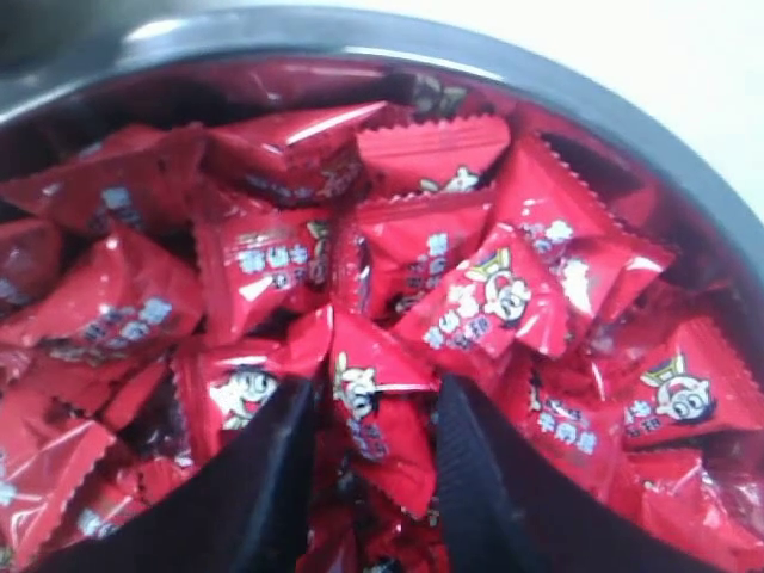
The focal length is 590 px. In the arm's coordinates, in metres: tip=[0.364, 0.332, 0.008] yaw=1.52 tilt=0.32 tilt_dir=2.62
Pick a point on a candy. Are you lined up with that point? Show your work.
Candy: at (433, 155)
Spot straight below the gripper: (377, 416)
Error right in the picture ≈ 0.008 m
Error up in the picture ≈ 0.051 m
Picture right, in the arm's axes = (cos(yaw), sin(yaw)) = (cos(1.52), sin(1.52)) = (0.051, 0.999)
Picture up, in the arm's axes = (-sin(yaw), cos(yaw)) = (-0.999, 0.051)
Move = error right × picture right + error up × picture up = 0.008 × (0.051, 0.999) + 0.051 × (-0.999, 0.051) = (-0.051, 0.011) m
Goal = tip + move = (0.364, 0.332) + (-0.051, 0.011) = (0.313, 0.343) m
Length of the move = √((-0.051)² + 0.011²) = 0.052 m
Lined up (within 0.02 m)? 0.052 ≥ 0.02, so no
